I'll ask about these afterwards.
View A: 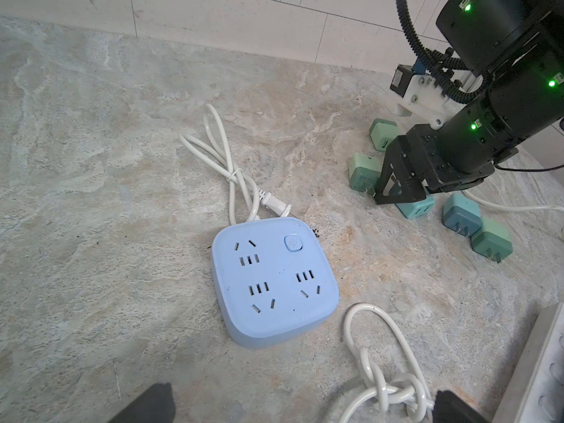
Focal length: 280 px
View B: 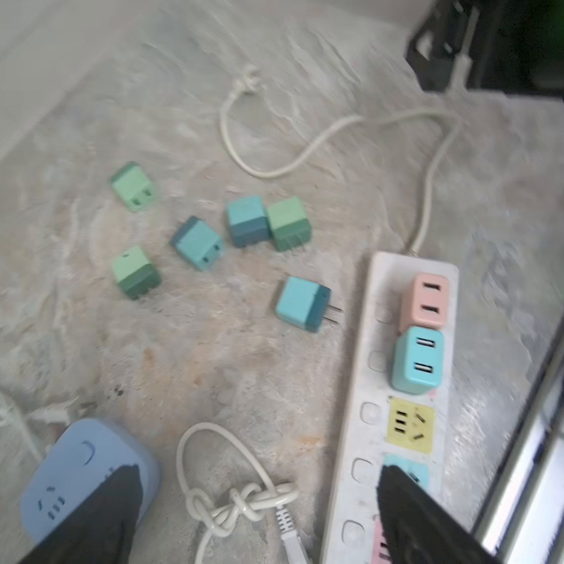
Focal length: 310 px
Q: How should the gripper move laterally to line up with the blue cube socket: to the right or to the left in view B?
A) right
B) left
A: B
